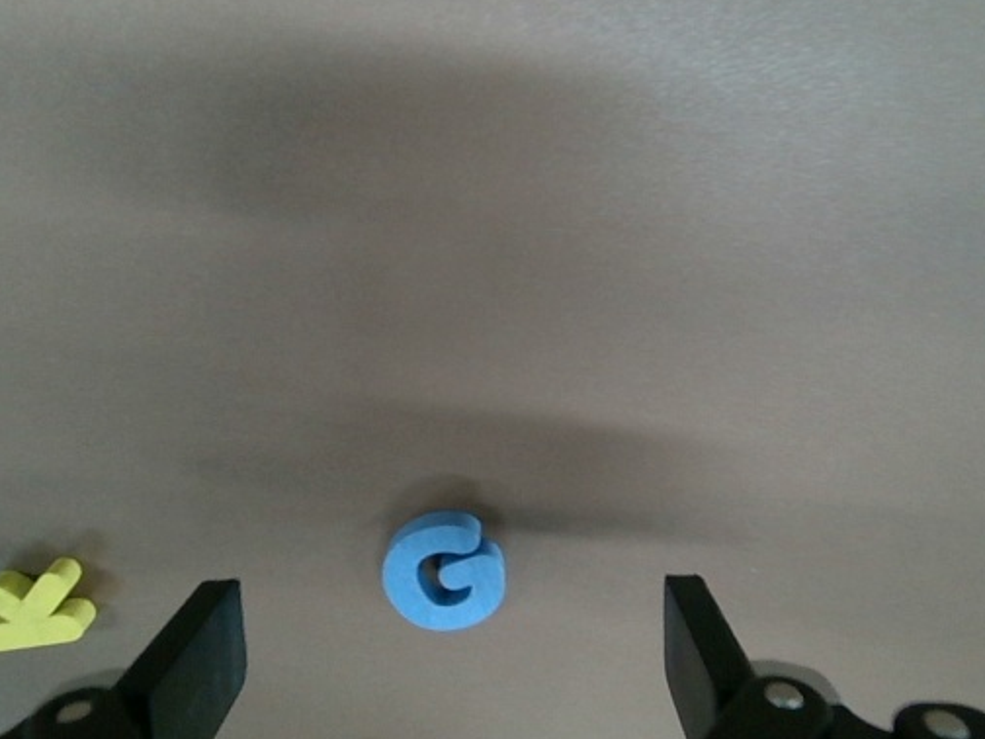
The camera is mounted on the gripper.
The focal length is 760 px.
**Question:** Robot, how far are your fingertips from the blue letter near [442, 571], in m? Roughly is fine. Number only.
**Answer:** 0.03

